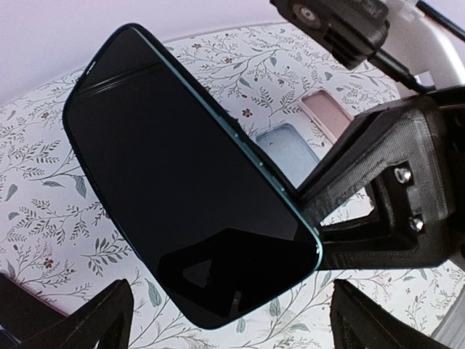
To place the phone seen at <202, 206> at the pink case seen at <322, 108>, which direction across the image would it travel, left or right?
right
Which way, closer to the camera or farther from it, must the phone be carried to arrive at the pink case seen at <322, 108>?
farther
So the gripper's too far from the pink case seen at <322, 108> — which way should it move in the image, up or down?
up
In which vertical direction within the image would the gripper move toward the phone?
up
